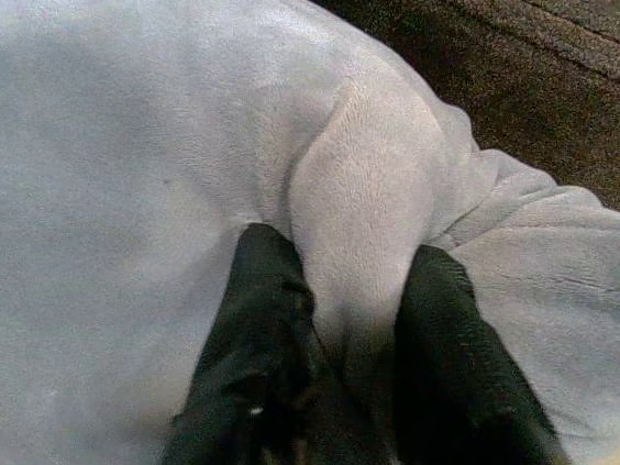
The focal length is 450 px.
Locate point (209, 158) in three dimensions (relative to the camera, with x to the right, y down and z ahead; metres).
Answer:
(-0.021, -0.015, 0.092)

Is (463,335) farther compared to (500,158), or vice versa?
(500,158)

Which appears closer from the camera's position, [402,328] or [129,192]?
[402,328]

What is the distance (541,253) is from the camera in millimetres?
88

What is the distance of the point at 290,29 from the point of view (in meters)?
0.089

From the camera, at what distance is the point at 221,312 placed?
6.8cm

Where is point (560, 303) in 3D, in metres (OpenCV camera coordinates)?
(0.047, 0.013, 0.083)

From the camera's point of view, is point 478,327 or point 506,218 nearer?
point 478,327

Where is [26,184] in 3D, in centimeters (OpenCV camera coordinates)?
(-6.0, -1.0, 9.4)

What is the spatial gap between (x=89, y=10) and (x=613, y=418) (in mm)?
126

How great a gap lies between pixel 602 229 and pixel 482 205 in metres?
0.024

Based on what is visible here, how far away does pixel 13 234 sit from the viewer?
9.4cm

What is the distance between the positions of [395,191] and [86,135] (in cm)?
6.6

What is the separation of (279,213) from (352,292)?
27mm

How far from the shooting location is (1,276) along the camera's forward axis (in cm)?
9.5

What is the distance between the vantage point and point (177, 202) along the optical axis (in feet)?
0.310

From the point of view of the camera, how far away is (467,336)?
63 mm

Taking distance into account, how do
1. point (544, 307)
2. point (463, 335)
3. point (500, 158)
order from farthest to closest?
point (500, 158) > point (544, 307) > point (463, 335)

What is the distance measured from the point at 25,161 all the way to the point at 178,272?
0.040m

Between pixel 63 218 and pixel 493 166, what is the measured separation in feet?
0.327

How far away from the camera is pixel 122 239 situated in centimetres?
9.6

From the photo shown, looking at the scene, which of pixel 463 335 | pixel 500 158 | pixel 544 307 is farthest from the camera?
pixel 500 158

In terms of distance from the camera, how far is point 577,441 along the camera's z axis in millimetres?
80
